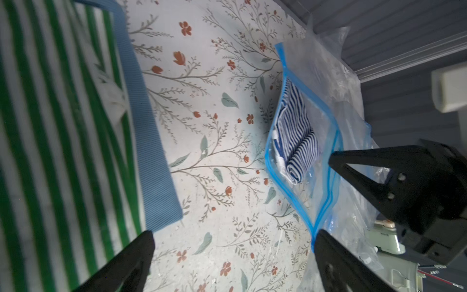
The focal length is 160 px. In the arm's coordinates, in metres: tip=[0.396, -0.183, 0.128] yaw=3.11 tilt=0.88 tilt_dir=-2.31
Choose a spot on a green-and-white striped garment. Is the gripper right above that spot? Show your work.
Green-and-white striped garment: at (72, 216)
Going straight down, the gripper lands at: (181, 213)
Error right in the picture ≈ -0.075 m
Error up in the picture ≈ 0.012 m
Picture right, in the arm's axes = (cos(yaw), sin(yaw)) = (cos(3.11), sin(3.11)) = (-1.000, 0.032)
Picture up, in the arm's axes = (-sin(yaw), cos(yaw)) = (-0.032, -1.000)
Move = error right · picture right + error up · picture up = -0.075 · (-1.000, 0.032) + 0.012 · (-0.032, -1.000) = (0.075, -0.014) m
Goal = tip + move = (0.396, -0.183) + (0.075, -0.014) = (0.471, -0.197) m
Distance to move = √(0.075² + (-0.014)²) = 0.076 m
Lined up (within 0.02 m)? 0.076 ≥ 0.02, so no
